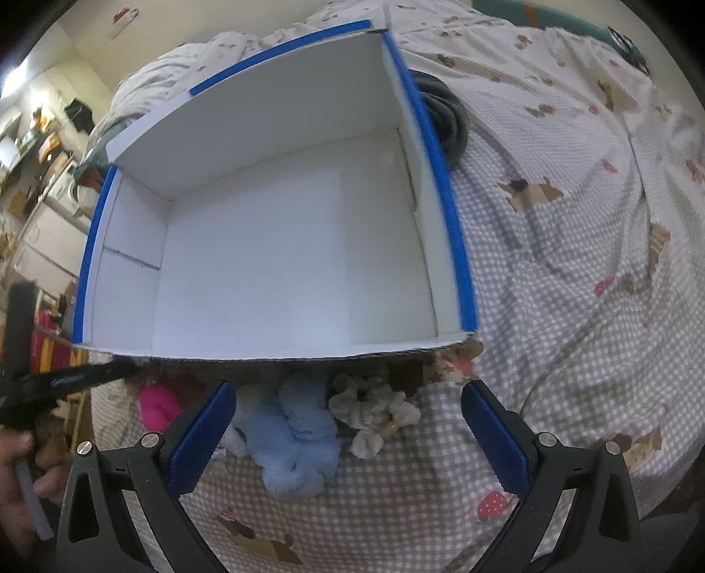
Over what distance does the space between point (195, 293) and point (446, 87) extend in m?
0.38

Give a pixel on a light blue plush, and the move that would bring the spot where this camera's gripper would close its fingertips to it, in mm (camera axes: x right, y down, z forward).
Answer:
[295, 437], offset (-35, 44, 21)

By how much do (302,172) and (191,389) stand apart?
252 millimetres

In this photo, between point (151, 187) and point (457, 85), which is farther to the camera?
point (457, 85)

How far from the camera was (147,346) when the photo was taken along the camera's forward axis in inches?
10.54

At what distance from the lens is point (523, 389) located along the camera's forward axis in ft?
0.47

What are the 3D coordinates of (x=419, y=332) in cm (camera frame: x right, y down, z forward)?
(5.4, 2.1, 20.6)

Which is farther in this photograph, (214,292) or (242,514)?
(214,292)

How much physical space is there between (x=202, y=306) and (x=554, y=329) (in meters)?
0.33

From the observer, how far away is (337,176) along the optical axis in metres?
0.25

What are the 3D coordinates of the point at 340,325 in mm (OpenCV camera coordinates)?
(-8, 16, 220)

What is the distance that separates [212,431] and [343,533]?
0.425 ft

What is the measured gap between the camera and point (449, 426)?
14.8 cm

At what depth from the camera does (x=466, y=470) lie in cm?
13.4

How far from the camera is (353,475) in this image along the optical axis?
154 mm

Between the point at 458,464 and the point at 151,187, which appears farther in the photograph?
the point at 151,187

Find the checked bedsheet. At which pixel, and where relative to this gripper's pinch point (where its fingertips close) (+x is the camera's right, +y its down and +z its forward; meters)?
(573, 309), offset (0.169, -0.034, 0.026)

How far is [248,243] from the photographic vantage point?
0.26 m

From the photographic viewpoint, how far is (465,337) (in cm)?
9.2
